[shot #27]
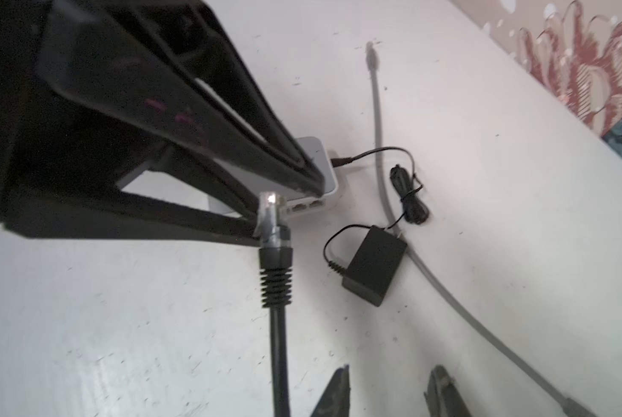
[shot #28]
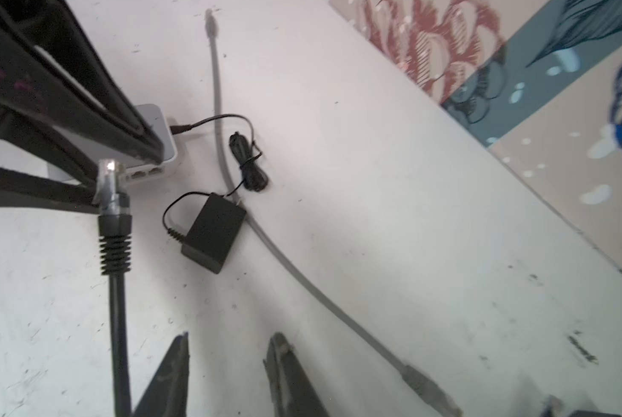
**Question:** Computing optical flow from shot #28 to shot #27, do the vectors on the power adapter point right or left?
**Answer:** right

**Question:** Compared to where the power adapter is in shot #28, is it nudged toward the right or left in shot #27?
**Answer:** right

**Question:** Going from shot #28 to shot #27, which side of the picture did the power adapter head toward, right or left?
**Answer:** right

